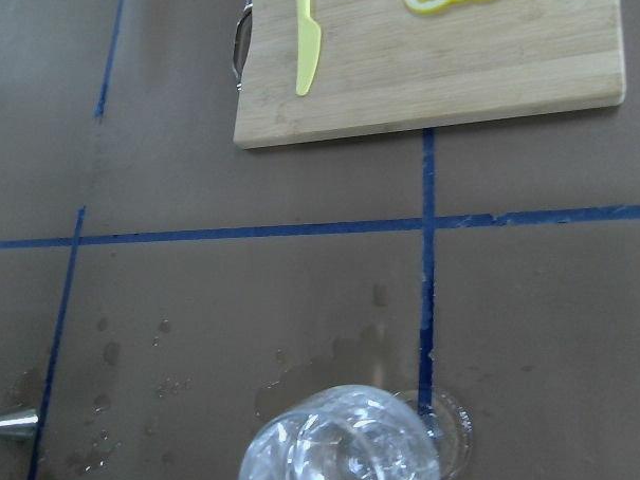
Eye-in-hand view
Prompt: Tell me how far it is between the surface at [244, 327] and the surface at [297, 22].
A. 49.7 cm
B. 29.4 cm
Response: B

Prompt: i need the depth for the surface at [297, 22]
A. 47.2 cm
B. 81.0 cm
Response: A

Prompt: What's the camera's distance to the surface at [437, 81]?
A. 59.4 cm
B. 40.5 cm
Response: B

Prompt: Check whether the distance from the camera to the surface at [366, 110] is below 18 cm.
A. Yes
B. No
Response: B

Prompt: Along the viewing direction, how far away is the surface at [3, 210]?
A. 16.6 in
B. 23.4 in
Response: B

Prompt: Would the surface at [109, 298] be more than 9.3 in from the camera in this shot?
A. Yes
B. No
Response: A

